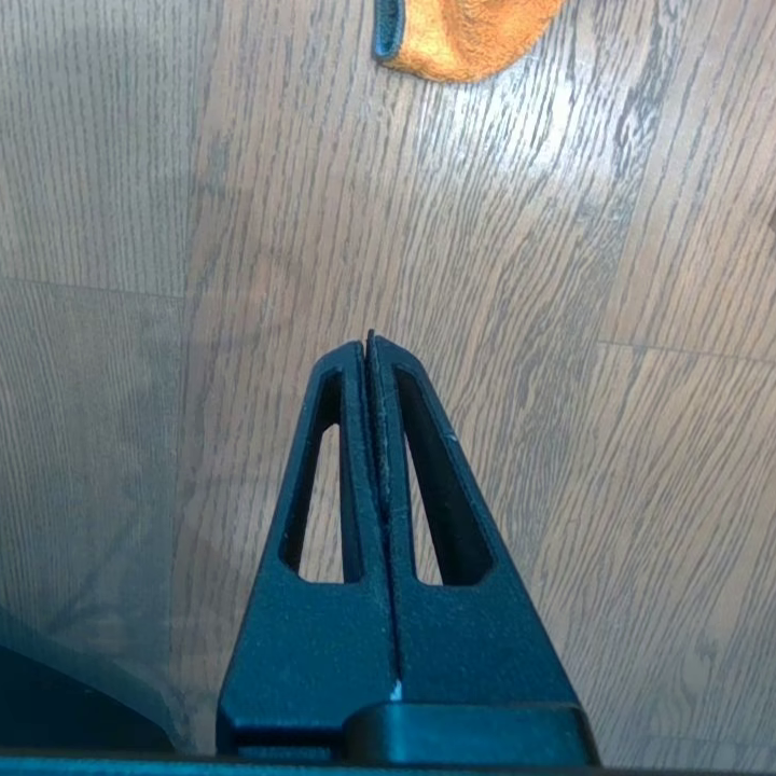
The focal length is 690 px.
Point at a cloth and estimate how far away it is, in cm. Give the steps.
Location: (443, 39)
Endpoints: (374, 40), (535, 40)
Size in pixels = 535 - 374 = 161 px
Actual size ≈ 8.2 cm
Depth = focal length · actual size / size in pixels = 690 · 8.2 / 161 = 35.1 cm
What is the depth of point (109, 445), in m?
0.460
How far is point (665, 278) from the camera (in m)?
0.416
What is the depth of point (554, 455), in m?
0.460
